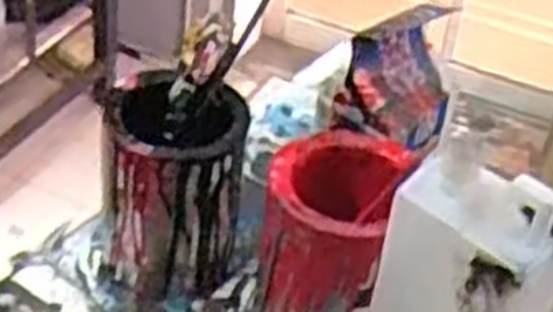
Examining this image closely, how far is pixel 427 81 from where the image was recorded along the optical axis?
81.1 cm

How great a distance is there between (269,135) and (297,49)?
1.706 m

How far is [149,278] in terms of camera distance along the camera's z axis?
804 millimetres

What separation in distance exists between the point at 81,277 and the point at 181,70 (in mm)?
183

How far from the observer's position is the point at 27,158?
2.206 m

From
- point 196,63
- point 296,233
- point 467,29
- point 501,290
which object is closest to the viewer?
point 501,290

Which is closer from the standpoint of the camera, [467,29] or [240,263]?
[240,263]

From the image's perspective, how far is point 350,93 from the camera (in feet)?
2.567

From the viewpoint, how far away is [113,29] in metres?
2.411

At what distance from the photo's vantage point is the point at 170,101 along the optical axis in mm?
793

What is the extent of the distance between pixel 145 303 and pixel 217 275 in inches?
2.37

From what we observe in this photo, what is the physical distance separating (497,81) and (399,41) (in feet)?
5.890

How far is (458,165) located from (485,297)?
79mm

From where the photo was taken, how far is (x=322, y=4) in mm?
2600

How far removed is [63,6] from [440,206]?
71.58 inches

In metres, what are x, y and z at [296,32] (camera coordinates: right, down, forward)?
(0.049, -0.313, 2.652)

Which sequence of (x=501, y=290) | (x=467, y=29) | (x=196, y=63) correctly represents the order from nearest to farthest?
1. (x=501, y=290)
2. (x=196, y=63)
3. (x=467, y=29)

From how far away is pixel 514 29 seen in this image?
2381 mm

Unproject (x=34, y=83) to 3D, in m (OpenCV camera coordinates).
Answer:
(-0.568, -0.170, 2.427)

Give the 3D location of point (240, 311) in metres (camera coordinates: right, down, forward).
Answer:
(-0.027, 0.118, 0.789)

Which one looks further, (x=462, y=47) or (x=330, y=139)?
(x=462, y=47)

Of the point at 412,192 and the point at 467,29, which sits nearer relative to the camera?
the point at 412,192

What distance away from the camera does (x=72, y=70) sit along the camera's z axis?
7.983 feet
